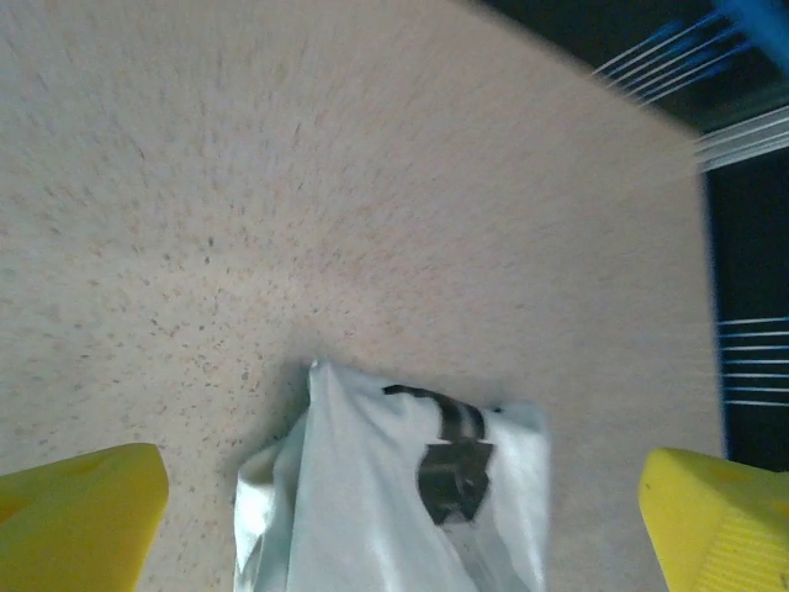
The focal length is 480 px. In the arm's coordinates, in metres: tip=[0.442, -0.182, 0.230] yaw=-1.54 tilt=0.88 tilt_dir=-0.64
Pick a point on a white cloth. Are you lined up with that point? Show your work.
White cloth: at (340, 500)
Where the gripper would land if it went straight down: (173, 412)
Offset right in the image ≈ 0.083 m
Offset up in the image ≈ -0.049 m
Image right, in the arm's axes = (cos(yaw), sin(yaw)) = (cos(-1.54), sin(-1.54)) = (0.031, -1.000)
Image up, in the arm's axes = (-sin(yaw), cos(yaw)) = (1.000, 0.031)
Move = offset right * image right + offset up * image up = 0.083 * (0.031, -1.000) + (-0.049) * (1.000, 0.031) = (-0.046, -0.085) m
New position = tip + move = (0.442, -0.182) + (-0.046, -0.085) = (0.396, -0.267) m
Distance to move = sqrt((-0.046)^2 + (-0.085)^2) = 0.097 m
Lined up (within 0.02 m)? 0.097 >= 0.02, so no
